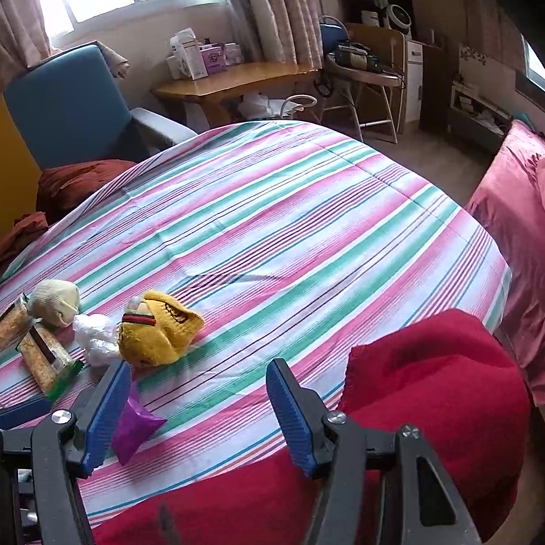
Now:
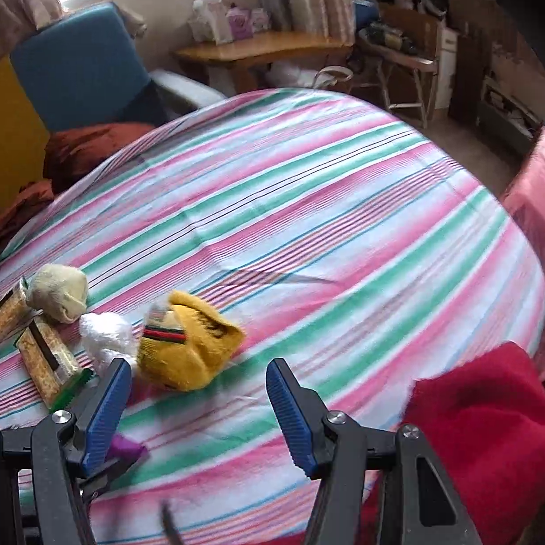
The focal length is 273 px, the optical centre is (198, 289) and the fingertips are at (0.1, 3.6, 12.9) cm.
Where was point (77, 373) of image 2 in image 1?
[70, 364]
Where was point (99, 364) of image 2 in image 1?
[88, 352]
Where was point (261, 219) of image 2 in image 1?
[220, 234]
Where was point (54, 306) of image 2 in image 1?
[51, 312]
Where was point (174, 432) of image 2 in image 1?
[151, 405]
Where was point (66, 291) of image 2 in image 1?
[62, 299]
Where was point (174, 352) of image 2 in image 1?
[146, 332]
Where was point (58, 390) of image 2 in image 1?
[54, 379]
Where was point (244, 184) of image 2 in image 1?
[208, 207]
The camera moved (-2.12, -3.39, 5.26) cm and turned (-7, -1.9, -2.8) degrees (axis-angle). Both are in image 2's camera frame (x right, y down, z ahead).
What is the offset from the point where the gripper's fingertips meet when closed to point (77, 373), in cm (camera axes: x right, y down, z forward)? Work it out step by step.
Same point in image 1: (70, 364)
Lens distortion: noticeable, but triangulation still works here
Corrected for the turn = (70, 364) rotated by (7, 1.9, 2.8) degrees = (81, 322)
Disparity in y = 322 − 373 = -51 px
Pixels from centre = 322 − 289 = 33 px
Depth = (focal length × move down − pixels from centre × move ahead) / disparity = (273 × (-3.39) − 33 × 5.26) / (-51) = (-925.47 − 173.58) / (-51) = -1099.05 / (-51) = 21.6 cm
Right of the camera ≈ -10.7 cm
Down from the camera ≈ 7.4 cm
Offset = (right, down, depth) − fingertips = (-10.7, 7.4, 21.6) − (0.1, 3.6, 12.9) = (-10.8, 3.8, 8.7) cm
Between the fingers? no
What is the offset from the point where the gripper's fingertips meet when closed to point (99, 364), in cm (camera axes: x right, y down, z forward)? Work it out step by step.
Same point in image 1: (88, 352)
Lens distortion: small
Corrected for the turn = (88, 352) rotated by (7, 1.9, 2.8) degrees = (98, 312)
Disparity in y = 312 − 364 = -52 px
Pixels from centre = 312 − 289 = 23 px
Depth = (focal length × move down − pixels from centre × move ahead) / disparity = (273 × (-3.39) − 23 × 5.26) / (-52) = (-925.47 − 120.98) / (-52) = -1046.45 / (-52) = 20.1 cm
Right of the camera ≈ -7.9 cm
Down from the camera ≈ 6.0 cm
Offset = (right, down, depth) − fingertips = (-7.9, 6.0, 20.1) − (0.1, 3.6, 12.9) = (-8.0, 2.4, 7.2) cm
Between the fingers? no
